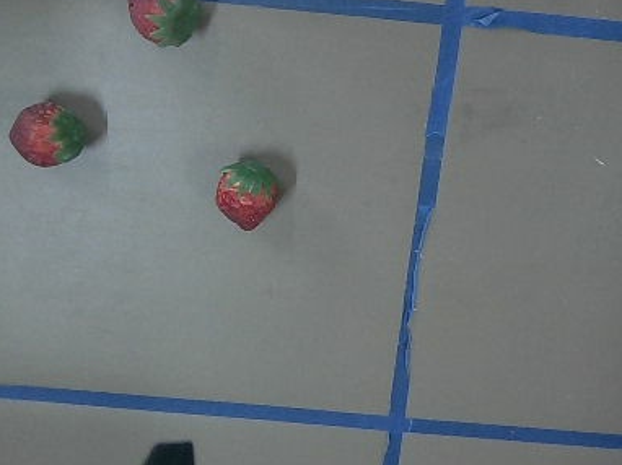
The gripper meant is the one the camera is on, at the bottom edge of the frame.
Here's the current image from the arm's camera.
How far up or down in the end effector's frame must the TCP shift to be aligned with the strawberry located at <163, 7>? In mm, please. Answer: Up by 119 mm.
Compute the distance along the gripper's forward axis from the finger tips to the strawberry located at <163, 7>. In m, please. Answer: About 0.198 m.
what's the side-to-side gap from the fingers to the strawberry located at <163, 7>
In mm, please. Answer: Left by 106 mm.
